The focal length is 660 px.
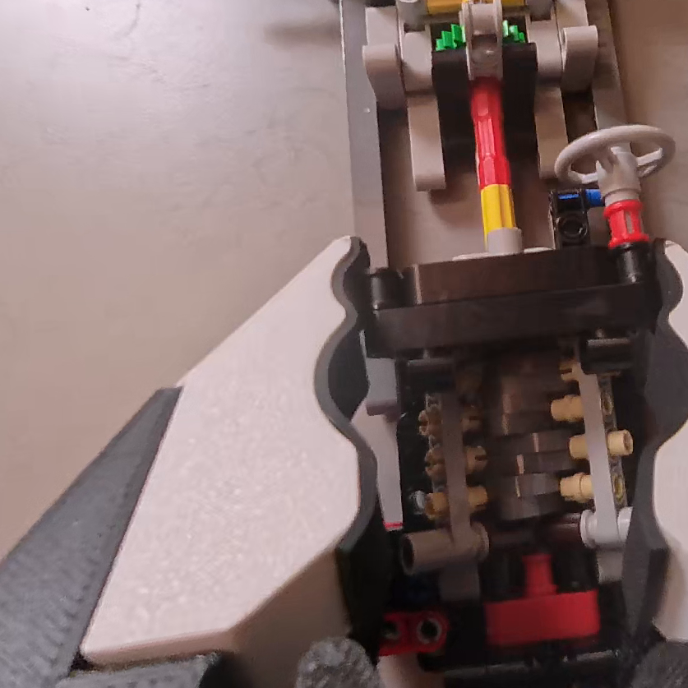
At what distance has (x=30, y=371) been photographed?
7.57 inches

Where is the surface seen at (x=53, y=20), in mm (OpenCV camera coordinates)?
(-77, -93, 209)

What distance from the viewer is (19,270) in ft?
0.65

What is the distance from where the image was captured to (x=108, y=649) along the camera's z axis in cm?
7.0

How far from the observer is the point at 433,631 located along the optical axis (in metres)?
0.13

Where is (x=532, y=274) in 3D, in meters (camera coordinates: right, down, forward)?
(0.037, -0.013, 0.121)

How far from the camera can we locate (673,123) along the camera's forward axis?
0.16 metres

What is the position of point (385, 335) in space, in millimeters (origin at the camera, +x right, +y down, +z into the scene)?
(10, -2, 125)

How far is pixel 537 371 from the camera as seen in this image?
0.13 m

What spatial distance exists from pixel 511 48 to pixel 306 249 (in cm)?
7.3

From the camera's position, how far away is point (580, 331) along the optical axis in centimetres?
11.8

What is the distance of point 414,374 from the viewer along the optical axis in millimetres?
132

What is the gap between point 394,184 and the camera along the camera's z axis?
0.18 metres
